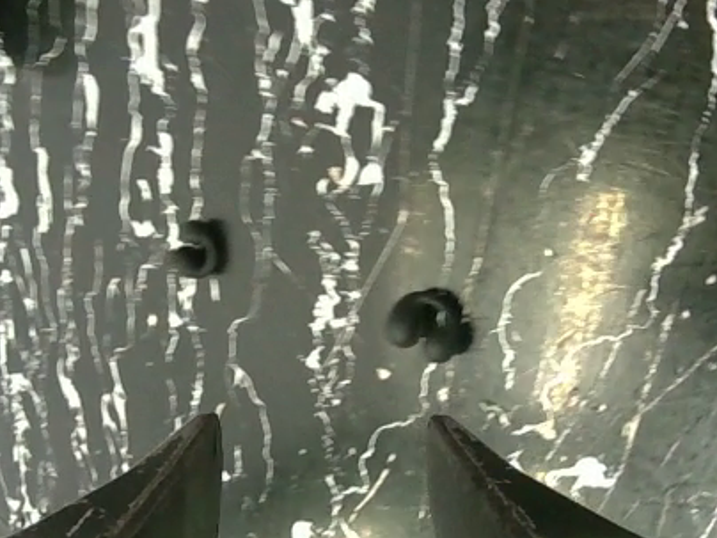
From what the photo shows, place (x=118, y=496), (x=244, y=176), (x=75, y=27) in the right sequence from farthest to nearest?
(x=75, y=27) > (x=244, y=176) > (x=118, y=496)

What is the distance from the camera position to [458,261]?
236mm

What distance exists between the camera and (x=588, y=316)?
0.209 m

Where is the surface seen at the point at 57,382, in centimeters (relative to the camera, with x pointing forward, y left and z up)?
(44.9, 20.1, -7.5)

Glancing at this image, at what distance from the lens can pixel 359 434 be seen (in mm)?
276

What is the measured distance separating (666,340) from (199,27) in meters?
0.226

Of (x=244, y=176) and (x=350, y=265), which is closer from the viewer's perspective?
(x=350, y=265)

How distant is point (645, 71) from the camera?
19.2 cm

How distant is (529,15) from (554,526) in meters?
0.167

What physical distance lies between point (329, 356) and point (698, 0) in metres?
0.172

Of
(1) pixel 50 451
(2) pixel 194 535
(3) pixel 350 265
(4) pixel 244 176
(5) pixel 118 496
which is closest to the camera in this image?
(5) pixel 118 496

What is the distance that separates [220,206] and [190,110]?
4.6cm

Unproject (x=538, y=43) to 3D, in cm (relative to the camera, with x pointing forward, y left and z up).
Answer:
(21.0, -5.2, 6.5)

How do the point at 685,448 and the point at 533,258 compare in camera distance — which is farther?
the point at 533,258

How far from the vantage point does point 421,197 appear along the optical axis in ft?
0.797

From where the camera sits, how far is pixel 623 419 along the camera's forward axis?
0.675ft

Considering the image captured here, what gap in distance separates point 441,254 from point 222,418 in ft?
0.506

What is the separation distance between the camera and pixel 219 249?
31.8cm

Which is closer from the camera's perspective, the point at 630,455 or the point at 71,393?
the point at 630,455

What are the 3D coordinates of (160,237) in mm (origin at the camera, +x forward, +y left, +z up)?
(347, 99, 16)

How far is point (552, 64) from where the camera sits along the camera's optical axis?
20.8 centimetres

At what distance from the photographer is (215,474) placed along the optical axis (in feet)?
0.445

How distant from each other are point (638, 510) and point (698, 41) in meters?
0.131
